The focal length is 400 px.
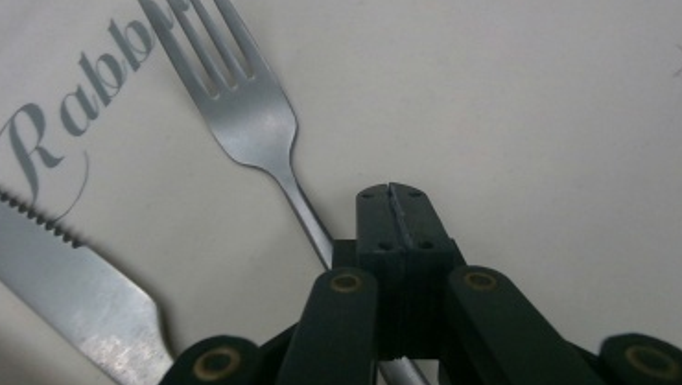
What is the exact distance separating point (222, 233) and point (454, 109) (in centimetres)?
7.7

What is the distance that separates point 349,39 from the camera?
12.4 centimetres

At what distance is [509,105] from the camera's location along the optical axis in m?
0.12

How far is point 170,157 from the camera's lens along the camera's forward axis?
0.12 meters

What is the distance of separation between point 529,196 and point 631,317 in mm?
43

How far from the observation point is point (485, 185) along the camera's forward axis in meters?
0.12

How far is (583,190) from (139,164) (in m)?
0.13

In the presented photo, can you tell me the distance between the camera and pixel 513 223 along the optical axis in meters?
0.11

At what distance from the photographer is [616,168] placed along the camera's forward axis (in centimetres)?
11.6

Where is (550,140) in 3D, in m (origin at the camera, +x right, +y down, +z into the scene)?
(0.063, -0.016, 0.118)

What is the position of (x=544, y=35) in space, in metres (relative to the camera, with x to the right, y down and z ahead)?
(0.065, -0.050, 0.124)

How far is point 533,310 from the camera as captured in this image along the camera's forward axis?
6.2cm

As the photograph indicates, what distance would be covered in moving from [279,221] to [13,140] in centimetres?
8.1

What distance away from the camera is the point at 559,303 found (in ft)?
0.36

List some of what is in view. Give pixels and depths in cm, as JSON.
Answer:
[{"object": "silver metal fork", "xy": [242, 107], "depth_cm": 12.0}, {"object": "silver serrated knife", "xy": [56, 273], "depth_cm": 11.1}, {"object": "pale wooden tray", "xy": [535, 107], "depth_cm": 11.9}]
